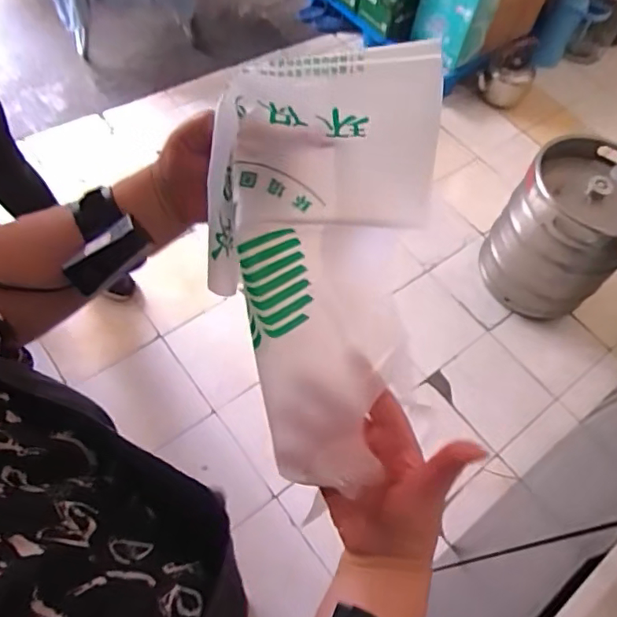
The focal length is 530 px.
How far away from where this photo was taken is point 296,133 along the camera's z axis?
39.0 centimetres

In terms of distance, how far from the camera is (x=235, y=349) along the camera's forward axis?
70.09 inches

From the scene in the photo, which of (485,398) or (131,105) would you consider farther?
(131,105)

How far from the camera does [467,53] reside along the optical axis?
2558mm

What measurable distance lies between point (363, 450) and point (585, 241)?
56.23 inches

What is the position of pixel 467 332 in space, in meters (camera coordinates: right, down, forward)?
(0.585, 0.088, 1.938)

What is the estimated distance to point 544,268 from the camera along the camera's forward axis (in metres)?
1.70

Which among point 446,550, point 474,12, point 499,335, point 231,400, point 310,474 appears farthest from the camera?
point 474,12

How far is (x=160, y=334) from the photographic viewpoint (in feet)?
5.89

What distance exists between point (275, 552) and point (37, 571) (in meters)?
1.42

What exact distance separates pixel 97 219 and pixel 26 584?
0.975 ft

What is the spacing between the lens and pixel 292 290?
0.38 m

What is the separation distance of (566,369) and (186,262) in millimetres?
1380

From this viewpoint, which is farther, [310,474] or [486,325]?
[486,325]

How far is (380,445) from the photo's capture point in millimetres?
410

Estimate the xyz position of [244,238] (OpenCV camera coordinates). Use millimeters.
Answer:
(-44, -47, 360)

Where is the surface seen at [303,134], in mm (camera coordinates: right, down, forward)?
(-4, -128, 391)

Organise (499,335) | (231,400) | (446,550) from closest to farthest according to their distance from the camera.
(446,550), (231,400), (499,335)

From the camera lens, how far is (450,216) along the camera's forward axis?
7.596ft

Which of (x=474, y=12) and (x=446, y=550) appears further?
(x=474, y=12)

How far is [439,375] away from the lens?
6.132ft

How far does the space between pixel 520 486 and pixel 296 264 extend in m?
1.40

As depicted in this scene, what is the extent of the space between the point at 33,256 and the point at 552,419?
1.72 m
